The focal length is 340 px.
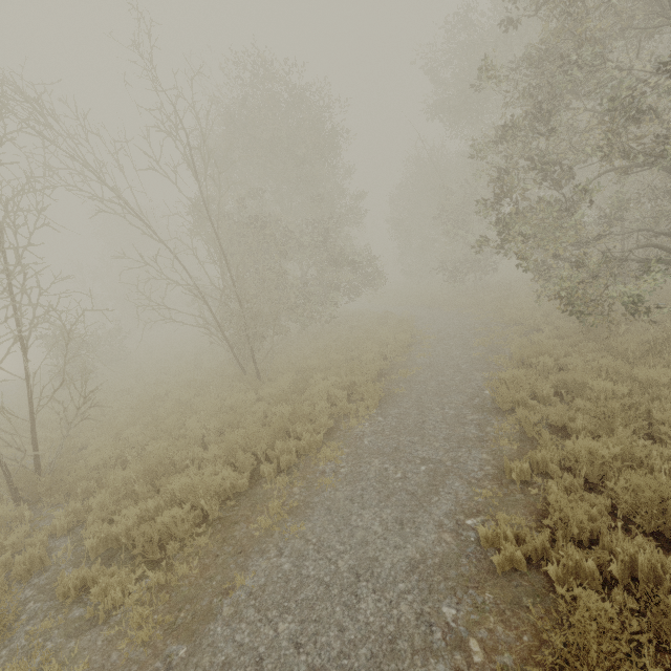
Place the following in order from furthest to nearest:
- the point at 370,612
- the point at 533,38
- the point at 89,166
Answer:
the point at 533,38, the point at 89,166, the point at 370,612

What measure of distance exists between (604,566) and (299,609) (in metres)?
3.45

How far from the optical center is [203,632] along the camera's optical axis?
392 centimetres

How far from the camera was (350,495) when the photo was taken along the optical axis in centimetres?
578

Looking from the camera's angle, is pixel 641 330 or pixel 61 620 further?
pixel 641 330

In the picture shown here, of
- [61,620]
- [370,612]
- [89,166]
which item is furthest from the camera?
[89,166]

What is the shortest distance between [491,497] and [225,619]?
3.97 meters

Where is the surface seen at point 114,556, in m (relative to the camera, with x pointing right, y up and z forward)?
(-3.52, -3.52, 5.36)

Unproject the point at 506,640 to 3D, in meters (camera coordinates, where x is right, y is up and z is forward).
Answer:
(1.68, -2.99, 3.29)

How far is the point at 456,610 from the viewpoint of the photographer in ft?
12.0

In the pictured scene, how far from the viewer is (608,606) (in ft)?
9.94

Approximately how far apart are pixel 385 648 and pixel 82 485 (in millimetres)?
6863

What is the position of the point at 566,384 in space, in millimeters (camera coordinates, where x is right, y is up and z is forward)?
(5445, -1148, 7902)

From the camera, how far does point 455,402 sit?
8453 millimetres

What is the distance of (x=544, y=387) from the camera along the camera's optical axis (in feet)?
25.6

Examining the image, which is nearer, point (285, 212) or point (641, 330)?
point (641, 330)

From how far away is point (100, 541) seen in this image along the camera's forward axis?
5430mm

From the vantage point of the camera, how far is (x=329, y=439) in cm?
778

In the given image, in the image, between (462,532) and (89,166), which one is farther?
(89,166)

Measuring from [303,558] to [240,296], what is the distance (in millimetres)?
8799

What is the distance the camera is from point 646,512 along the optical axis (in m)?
4.39

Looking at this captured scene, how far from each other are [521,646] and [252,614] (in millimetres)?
2922
